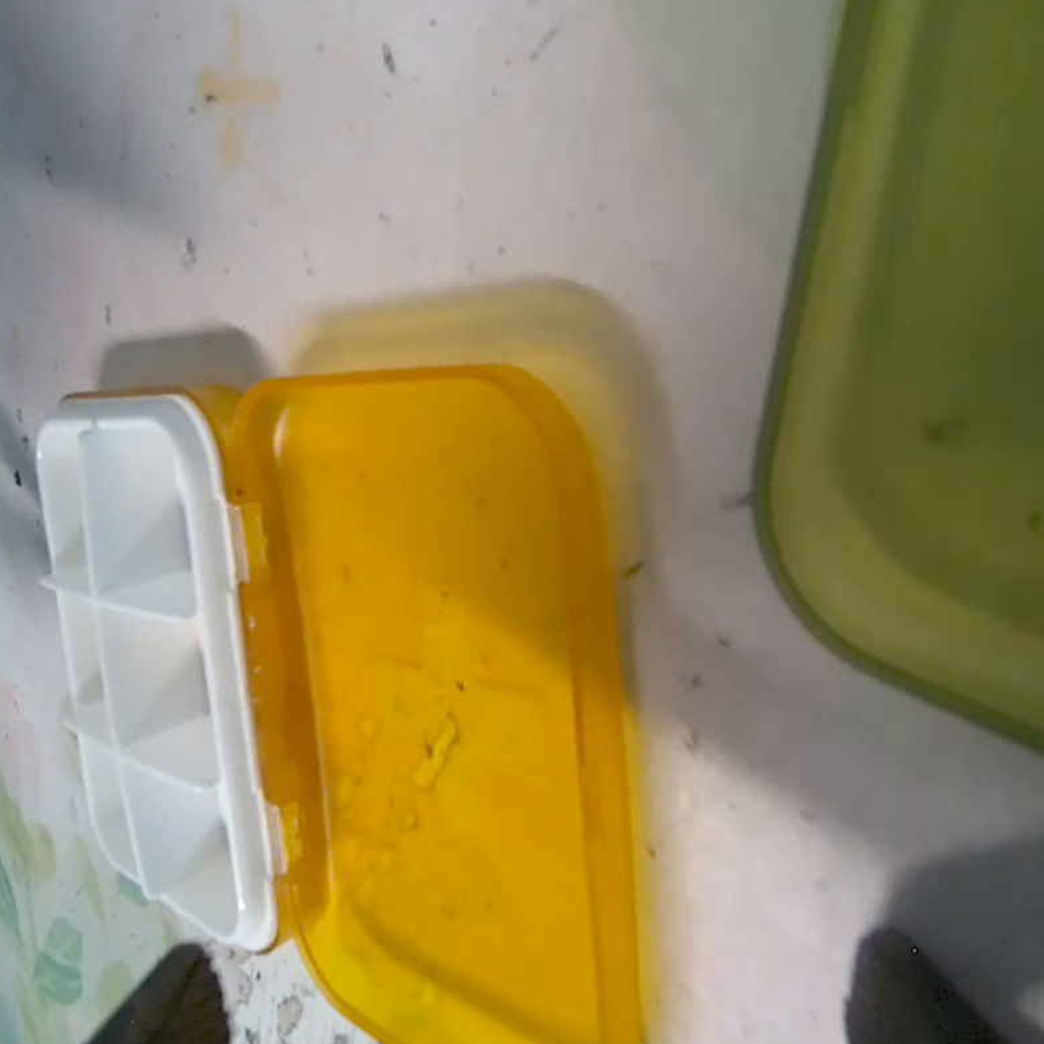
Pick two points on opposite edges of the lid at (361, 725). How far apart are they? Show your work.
True size: about 10.7 cm
Edges: (340, 377), (380, 1039)
Size in the image = sqrt((380 - 340)^2 + (1039 - 377)^2) = 663 px
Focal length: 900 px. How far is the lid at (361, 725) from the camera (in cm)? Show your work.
Distance = focal length * true size / size in the image = 900 * 10.7 / 663 = 14.5 cm
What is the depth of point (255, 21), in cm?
14.2
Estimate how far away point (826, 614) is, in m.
0.09
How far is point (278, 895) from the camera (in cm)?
15.4
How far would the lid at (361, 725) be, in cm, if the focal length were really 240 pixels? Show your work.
Distance = focal length * true size / size in the image = 240 * 10.7 / 663 = 3.9 cm
